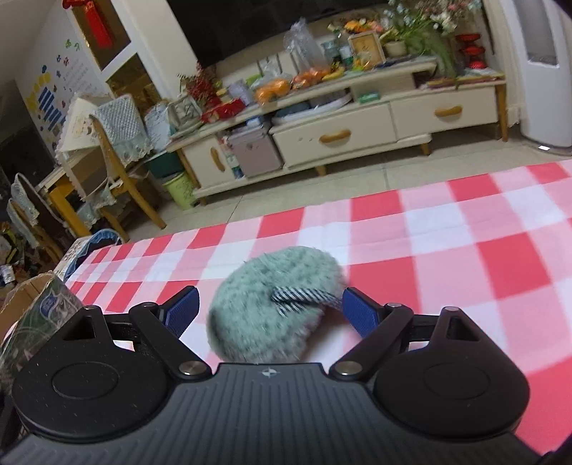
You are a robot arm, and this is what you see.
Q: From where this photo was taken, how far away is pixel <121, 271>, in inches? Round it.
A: 14 in.
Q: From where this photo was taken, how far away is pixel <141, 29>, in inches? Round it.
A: 45 in.
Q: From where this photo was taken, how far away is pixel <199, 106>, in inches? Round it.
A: 50 in.
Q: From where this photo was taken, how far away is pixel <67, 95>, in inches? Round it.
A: 62 in.
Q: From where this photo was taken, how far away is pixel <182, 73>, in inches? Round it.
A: 51 in.
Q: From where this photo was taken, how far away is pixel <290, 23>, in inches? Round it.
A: 39 in.
